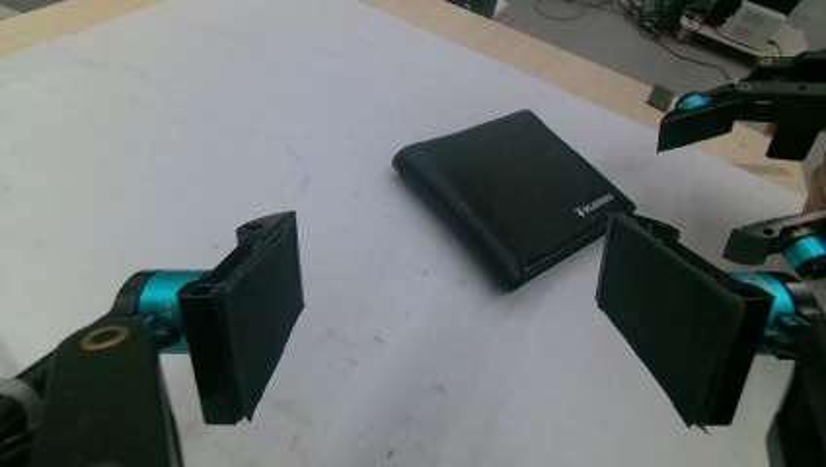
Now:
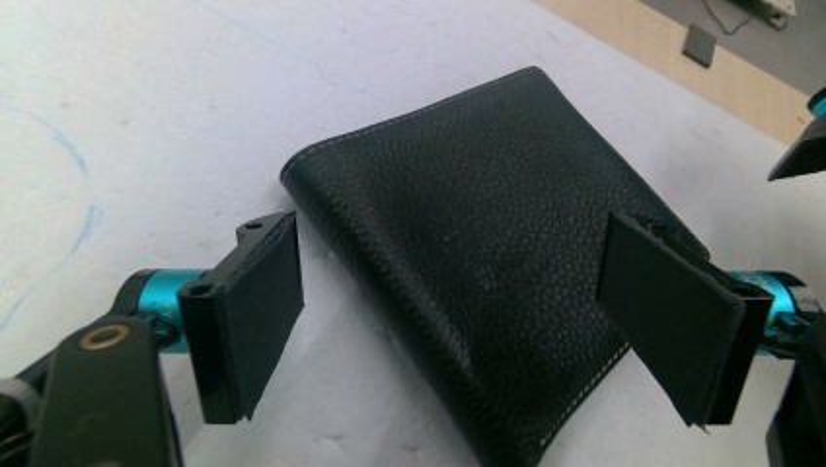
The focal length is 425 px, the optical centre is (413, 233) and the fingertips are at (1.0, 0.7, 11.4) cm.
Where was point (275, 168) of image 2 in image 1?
[387, 161]
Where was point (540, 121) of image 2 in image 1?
[530, 137]
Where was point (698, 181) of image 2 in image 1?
[634, 170]
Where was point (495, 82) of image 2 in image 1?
[503, 118]
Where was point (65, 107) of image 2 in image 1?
[288, 135]
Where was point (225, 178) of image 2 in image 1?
[362, 164]
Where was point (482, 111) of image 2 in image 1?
[496, 132]
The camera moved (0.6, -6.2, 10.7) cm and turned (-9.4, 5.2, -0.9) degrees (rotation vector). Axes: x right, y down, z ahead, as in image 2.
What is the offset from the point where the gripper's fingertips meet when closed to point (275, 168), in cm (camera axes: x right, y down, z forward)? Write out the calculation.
Match in image 1: (387, 161)
Lens distortion: small
Without the rotation = (387, 161) rotated by (9.4, -5.2, 0.9) degrees = (348, 85)
Disparity in y = 85 - 168 = -83 px
Pixels from centre = 85 - 233 = -148 px
Depth = (focal length * move down - pixels from centre * move ahead) / disparity = (425 * (-6.2) - (-148) * 10.7) / (-83) = (-2635 - (-1583.6)) / (-83) = -1051.4 / (-83) = 12.7 cm
Right of the camera = (x - centre x) * depth / focal length = (275 - 413) * 12.7 / 425 = -4.1 cm
Down from the camera = (y - centre y) * depth / focal length = (168 - 233) * 12.7 / 425 = -1.9 cm
Offset = (right, down, depth) - fingertips = (-4.1, -1.9, 12.7) - (1.0, 0.7, 11.4) = (-5.1, -2.6, 1.3) cm
Between the fingers? no
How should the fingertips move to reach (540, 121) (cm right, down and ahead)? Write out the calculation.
Match in image 1: (530, 137)
Lens distortion: small
Without the rotation = (530, 137) rotated by (9.4, -5.2, 0.9) degrees = (496, 65)
Disparity in y = 65 - 121 = -56 px
Pixels from centre = 65 - 233 = -168 px
Depth = (focal length * move down - pixels from centre * move ahead) / disparity = (425 * (-6.2) - (-168) * 10.7) / (-56) = (-2635 - (-1797.6)) / (-56) = -837.4 / (-56) = 15.0 cm
Right of the camera = (x - centre x) * depth / focal length = (540 - 413) * 15.0 / 425 = 4.5 cm
Down from the camera = (y - centre y) * depth / focal length = (121 - 233) * 15.0 / 425 = -4.0 cm
Offset = (right, down, depth) - fingertips = (4.5, -4.0, 15.0) - (1.0, 0.7, 11.4) = (3.5, -4.7, 3.6) cm
Between the fingers? no
